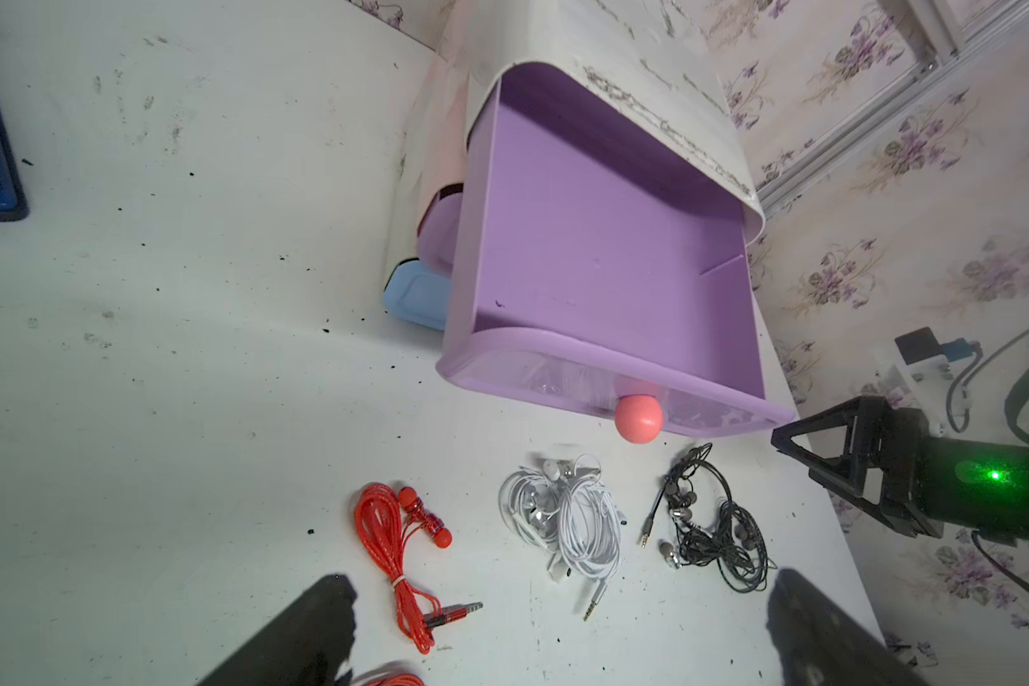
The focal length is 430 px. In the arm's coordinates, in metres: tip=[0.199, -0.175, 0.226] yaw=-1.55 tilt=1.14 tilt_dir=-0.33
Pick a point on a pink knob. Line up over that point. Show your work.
Pink knob: at (639, 411)
Going straight down, the gripper lands at: (333, 619)
Gap right in the picture ≈ 0.079 m
Gap up in the picture ≈ 0.077 m
Picture right, in the arm's axes = (cos(yaw), sin(yaw)) = (cos(-1.55), sin(-1.55)) = (0.021, -1.000)
Picture up, in the arm's axes = (-sin(yaw), cos(yaw)) = (1.000, 0.021)
Move = gap right * picture right + gap up * picture up = 0.079 * (0.021, -1.000) + 0.077 * (1.000, 0.021) = (0.079, -0.077) m
Goal = tip + move = (0.199, -0.175) + (0.079, -0.077) = (0.278, -0.252) m
Length of the move = sqrt(0.079^2 + (-0.077)^2) = 0.110 m
Lined up to begin with (within 0.02 m)? 0.110 >= 0.02, so no
